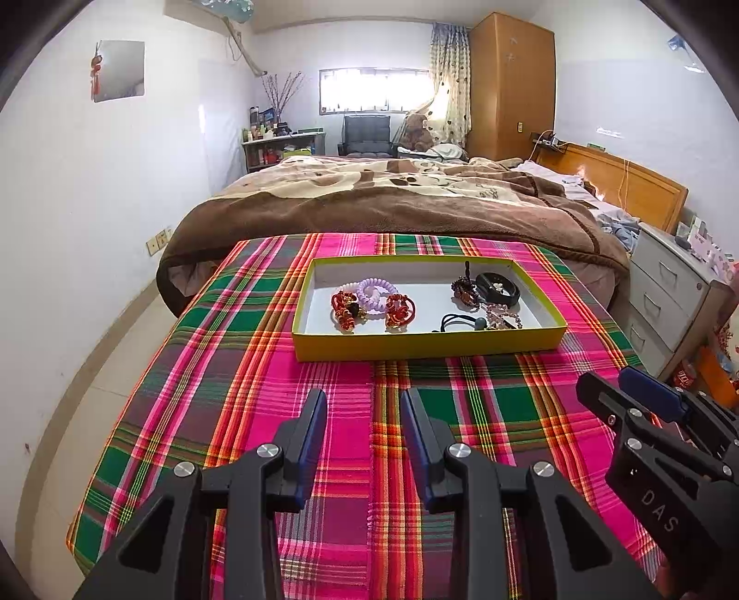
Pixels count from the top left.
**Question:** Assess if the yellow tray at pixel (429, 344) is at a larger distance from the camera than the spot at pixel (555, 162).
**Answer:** nope

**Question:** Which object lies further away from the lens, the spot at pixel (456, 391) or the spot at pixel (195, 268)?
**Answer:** the spot at pixel (195, 268)

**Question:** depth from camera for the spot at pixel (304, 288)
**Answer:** 302 millimetres

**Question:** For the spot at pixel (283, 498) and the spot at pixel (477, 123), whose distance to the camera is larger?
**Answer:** the spot at pixel (477, 123)

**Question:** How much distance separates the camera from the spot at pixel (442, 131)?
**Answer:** 2325 millimetres

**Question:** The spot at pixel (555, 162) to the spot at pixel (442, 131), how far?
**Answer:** 1257 millimetres

